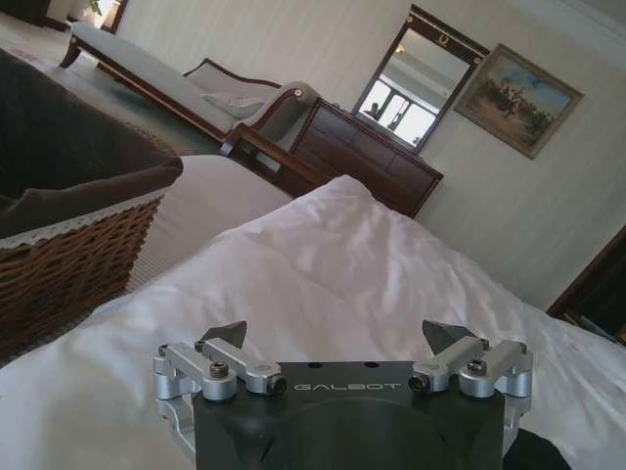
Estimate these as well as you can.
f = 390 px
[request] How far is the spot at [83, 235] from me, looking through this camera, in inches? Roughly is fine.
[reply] roughly 15 inches
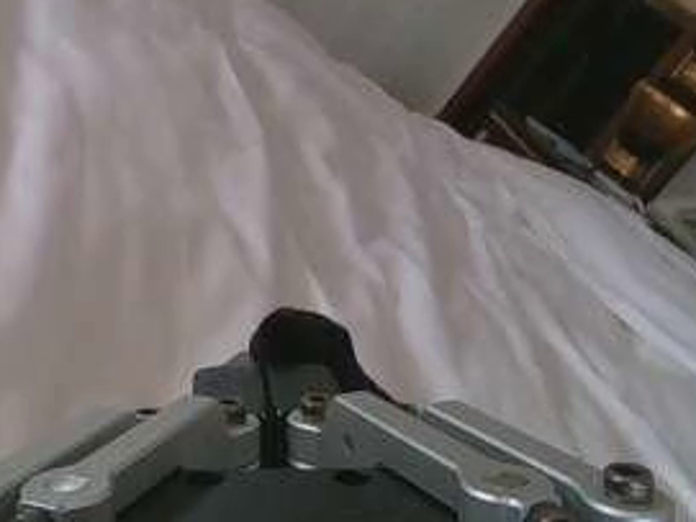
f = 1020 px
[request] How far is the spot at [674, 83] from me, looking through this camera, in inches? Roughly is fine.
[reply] roughly 102 inches
